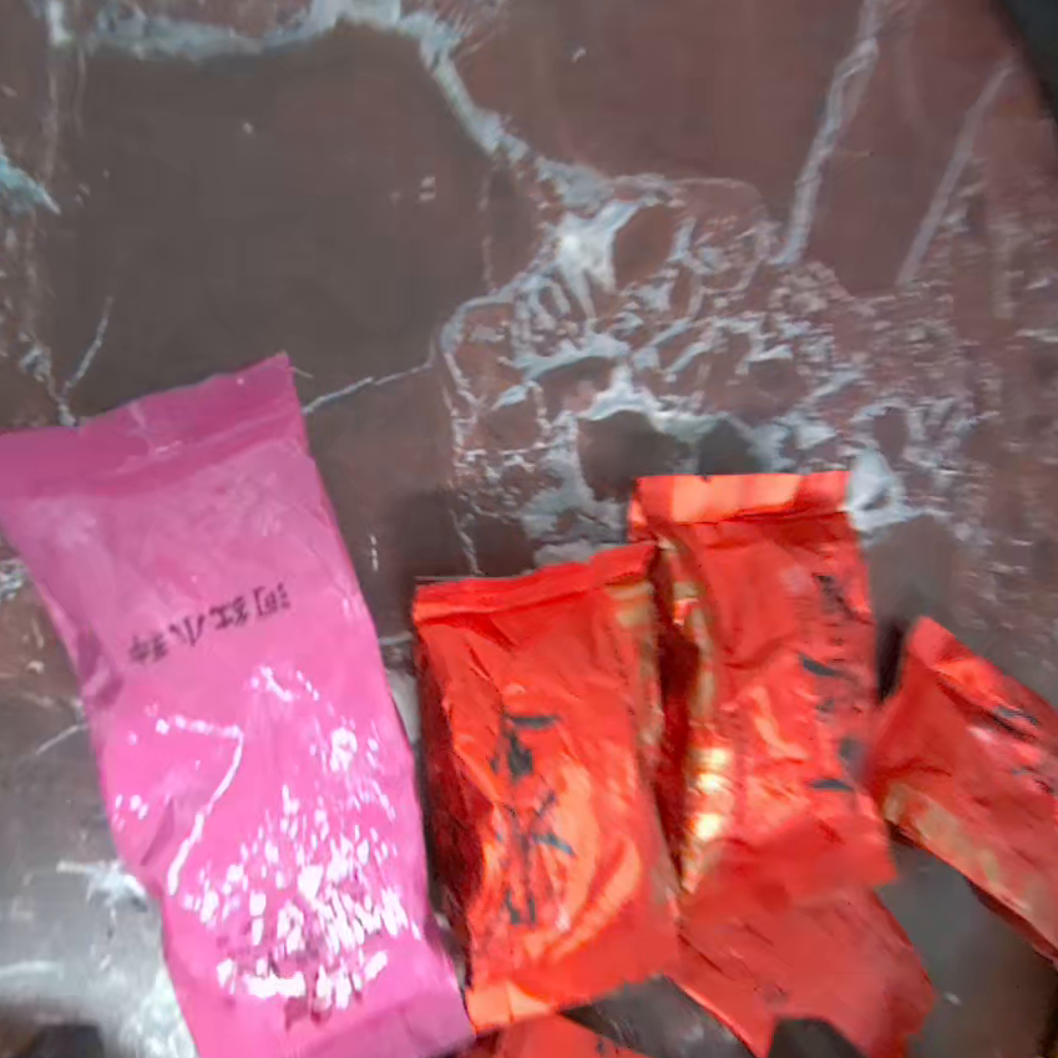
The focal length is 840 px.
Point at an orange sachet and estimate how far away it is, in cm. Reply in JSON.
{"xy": [538, 651], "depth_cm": 17.7}
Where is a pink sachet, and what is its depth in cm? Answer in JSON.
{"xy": [165, 515], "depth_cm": 14.1}
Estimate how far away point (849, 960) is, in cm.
22.0
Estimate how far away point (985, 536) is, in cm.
25.2
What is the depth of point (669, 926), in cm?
20.1
